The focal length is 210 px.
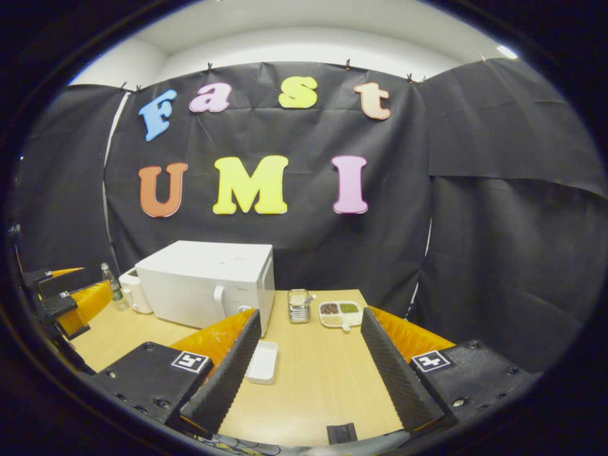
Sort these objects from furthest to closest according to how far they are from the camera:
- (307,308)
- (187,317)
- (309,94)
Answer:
(309,94)
(307,308)
(187,317)

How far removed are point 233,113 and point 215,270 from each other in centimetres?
85.4

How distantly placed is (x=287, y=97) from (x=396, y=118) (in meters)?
0.556

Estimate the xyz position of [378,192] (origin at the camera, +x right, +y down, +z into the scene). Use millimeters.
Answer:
(355, -195, 910)

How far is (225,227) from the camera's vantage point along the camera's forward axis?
3.074 ft

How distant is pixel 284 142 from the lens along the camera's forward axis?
0.885 metres

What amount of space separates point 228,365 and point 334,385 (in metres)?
0.492

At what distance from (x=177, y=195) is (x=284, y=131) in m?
0.640

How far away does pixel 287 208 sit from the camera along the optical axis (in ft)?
3.073

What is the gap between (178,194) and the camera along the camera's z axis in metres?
0.867

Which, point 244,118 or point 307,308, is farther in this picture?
point 244,118

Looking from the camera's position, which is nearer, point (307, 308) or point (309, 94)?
point (307, 308)

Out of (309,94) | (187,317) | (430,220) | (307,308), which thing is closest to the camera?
(187,317)

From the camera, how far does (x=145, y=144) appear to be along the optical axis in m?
0.766

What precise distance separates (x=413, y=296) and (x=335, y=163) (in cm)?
95.8

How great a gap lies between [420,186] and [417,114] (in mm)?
467

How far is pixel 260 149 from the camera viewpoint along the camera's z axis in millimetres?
890

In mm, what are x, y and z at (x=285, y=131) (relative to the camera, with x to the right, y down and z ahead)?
(-89, -526, 868)

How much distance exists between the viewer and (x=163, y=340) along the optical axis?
0.430 metres

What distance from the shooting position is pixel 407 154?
0.862 meters

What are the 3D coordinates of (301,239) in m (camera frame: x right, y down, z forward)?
(-0.010, 0.059, 0.944)

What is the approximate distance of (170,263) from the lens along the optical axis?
532 millimetres

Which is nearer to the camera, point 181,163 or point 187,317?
point 187,317
